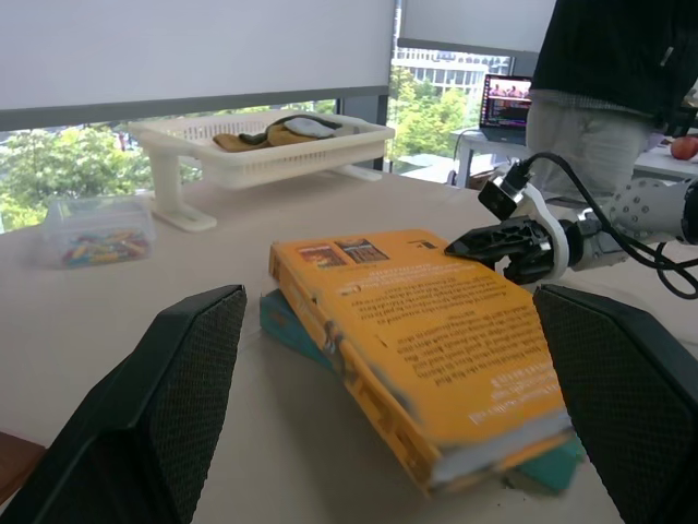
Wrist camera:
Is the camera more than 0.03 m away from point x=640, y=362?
yes
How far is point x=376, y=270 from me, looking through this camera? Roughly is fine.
0.33 m
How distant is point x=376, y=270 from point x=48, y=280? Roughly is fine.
0.31 m
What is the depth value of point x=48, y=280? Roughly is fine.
0.40 m
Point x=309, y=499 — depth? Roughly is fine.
0.22 m
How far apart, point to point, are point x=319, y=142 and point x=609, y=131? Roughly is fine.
0.71 m
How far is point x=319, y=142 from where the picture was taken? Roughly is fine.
0.64 m
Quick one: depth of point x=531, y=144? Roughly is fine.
1.03 m
